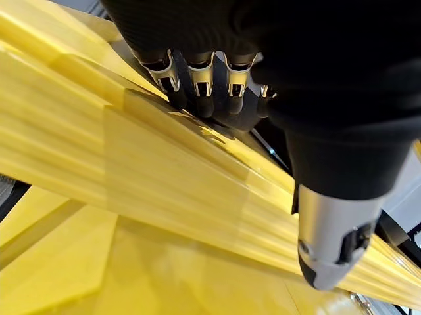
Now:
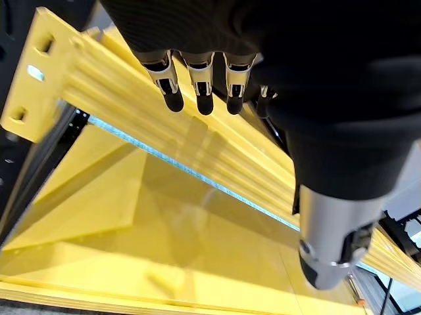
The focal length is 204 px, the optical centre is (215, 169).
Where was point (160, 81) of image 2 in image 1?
on the gripper
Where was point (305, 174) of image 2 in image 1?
on the gripper
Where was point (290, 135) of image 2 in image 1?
on the gripper
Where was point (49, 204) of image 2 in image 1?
out of view
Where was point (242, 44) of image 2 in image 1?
on the gripper
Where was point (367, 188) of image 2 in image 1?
on the gripper
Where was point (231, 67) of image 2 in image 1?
on the gripper
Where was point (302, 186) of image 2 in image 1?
on the gripper
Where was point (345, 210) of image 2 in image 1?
on the gripper
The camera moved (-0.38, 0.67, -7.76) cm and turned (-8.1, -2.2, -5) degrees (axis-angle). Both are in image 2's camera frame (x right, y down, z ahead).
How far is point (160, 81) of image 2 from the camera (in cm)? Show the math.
In image 1: it moves with the camera, so can't triangulate
Estimated depth ≈ 12.4 cm
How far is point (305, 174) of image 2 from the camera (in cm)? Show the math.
In image 1: it moves with the camera, so can't triangulate
Estimated depth ≈ 6.6 cm
